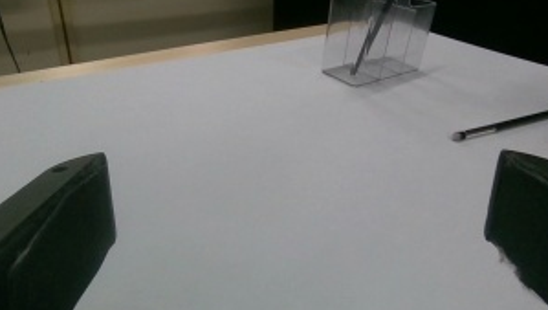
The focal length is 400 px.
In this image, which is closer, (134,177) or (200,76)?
(134,177)

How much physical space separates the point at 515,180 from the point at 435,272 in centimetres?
16.6

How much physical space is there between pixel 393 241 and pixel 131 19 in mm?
1495

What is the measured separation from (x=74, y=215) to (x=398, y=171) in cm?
27.7

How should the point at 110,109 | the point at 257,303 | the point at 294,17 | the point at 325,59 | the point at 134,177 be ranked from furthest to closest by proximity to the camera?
the point at 294,17, the point at 325,59, the point at 110,109, the point at 134,177, the point at 257,303

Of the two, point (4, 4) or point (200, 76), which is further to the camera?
point (4, 4)

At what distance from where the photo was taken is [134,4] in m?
1.469

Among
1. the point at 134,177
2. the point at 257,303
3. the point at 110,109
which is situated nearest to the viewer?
the point at 257,303

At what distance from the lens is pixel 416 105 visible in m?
0.428

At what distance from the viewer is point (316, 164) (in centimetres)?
31.7

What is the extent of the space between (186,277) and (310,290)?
67mm

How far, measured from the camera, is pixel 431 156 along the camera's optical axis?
341mm

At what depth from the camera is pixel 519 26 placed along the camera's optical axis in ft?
2.973

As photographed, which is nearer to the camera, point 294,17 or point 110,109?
point 110,109

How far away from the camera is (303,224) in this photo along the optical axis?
25.6 cm

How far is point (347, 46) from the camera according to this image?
448 mm

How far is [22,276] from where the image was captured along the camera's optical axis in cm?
6.0

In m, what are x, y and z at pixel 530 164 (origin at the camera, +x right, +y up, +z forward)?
(0.052, -0.002, 0.082)

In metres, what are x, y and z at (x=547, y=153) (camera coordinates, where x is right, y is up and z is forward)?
(0.243, 0.002, 0.360)

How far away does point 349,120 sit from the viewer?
0.386 m

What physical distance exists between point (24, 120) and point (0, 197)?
10.8cm

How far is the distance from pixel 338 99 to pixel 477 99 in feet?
0.535

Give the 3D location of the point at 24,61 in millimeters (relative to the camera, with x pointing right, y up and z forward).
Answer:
(-846, 317, 1304)
